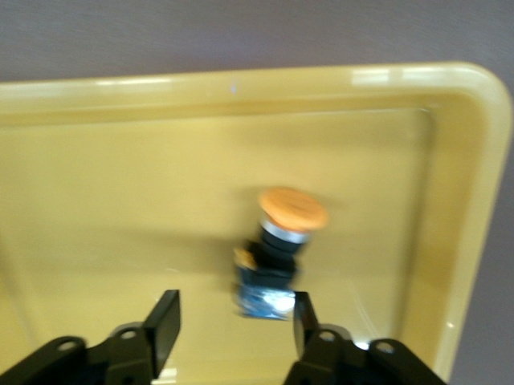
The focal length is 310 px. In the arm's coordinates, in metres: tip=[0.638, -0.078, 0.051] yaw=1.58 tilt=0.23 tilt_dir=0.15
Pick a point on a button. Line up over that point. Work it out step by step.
Button: at (276, 249)
Spot straight below the gripper: (239, 279)
Gap right in the image ≈ 0.022 m
Gap up in the image ≈ 0.021 m
Image right, in the arm's axes = (cos(yaw), sin(yaw)) = (cos(1.58), sin(1.58)) = (-0.009, 1.000)
Image up, in the arm's axes = (-sin(yaw), cos(yaw)) = (-1.000, -0.009)
Move = gap right · image right + gap up · image up = 0.022 · (-0.009, 1.000) + 0.021 · (-1.000, -0.009) = (-0.021, 0.022) m
Target = tip + move = (0.638, -0.078) + (-0.021, 0.022) = (0.617, -0.056) m
Distance to move = √((-0.021)² + 0.022²) = 0.030 m
Lined up already (within 0.02 m)? 0.030 ≥ 0.02, so no
